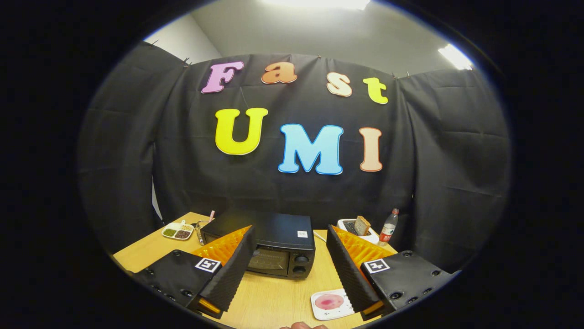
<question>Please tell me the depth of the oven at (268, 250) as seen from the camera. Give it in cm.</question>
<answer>Around 30.6 centimetres.</answer>
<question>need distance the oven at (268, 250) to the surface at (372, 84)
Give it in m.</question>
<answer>Around 1.215 metres.</answer>
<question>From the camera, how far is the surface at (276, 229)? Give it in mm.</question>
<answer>It's about 407 millimetres away.</answer>
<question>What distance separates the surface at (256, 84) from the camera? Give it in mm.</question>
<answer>Roughly 763 millimetres.</answer>
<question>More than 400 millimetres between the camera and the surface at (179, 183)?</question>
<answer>Yes.</answer>
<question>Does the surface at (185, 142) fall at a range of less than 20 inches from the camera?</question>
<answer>No.</answer>
